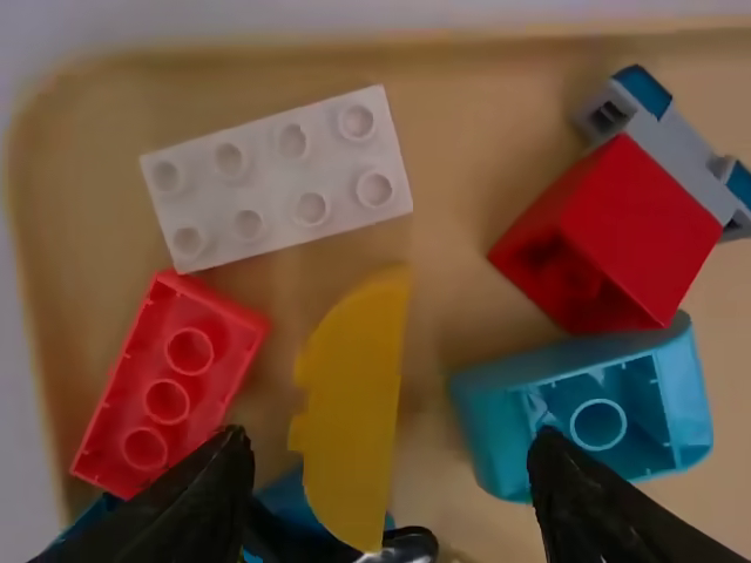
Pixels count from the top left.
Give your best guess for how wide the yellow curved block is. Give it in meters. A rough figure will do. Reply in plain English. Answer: I'd put it at 0.02 m.
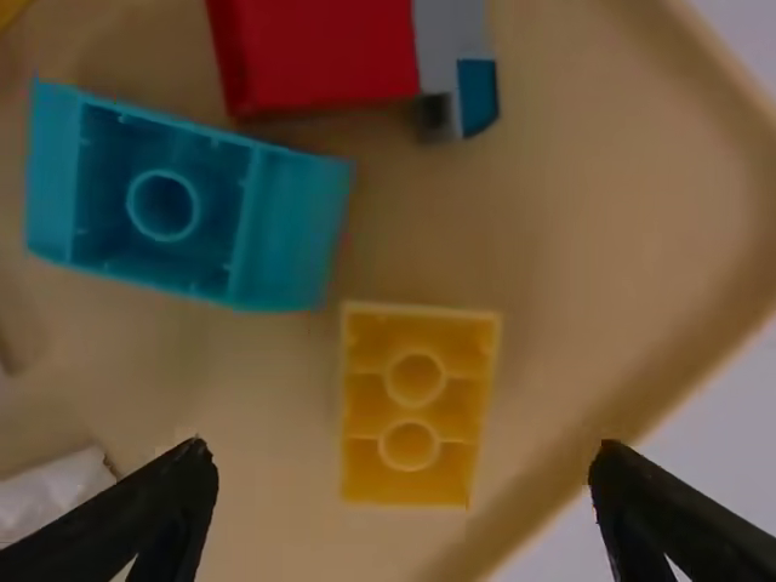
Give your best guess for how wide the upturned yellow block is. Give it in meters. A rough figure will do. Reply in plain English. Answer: I'd put it at 0.03 m.
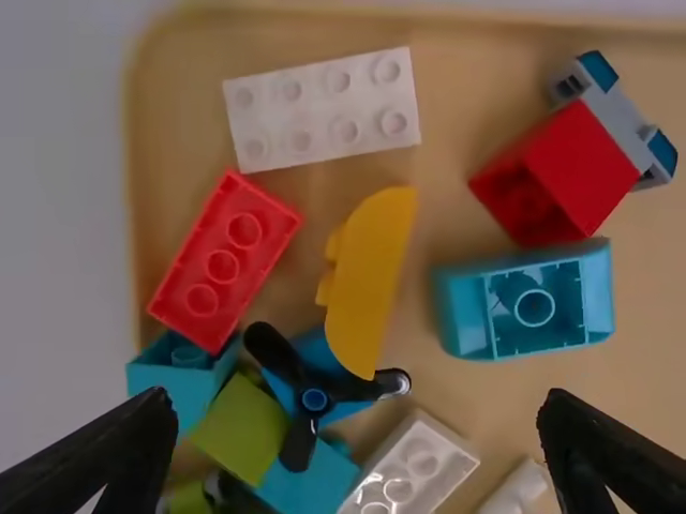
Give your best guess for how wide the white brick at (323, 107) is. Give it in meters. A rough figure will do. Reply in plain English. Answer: I'd put it at 0.03 m.
